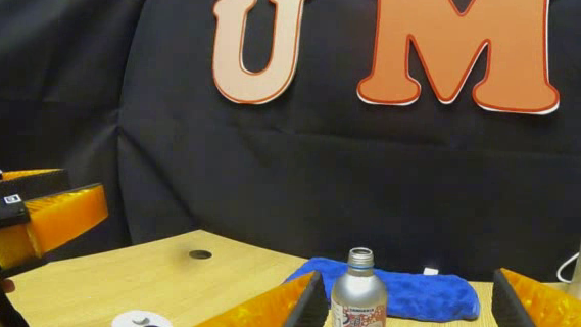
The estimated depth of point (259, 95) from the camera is 620 millimeters.
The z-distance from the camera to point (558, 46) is 318 millimeters.
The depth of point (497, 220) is 418 millimeters.
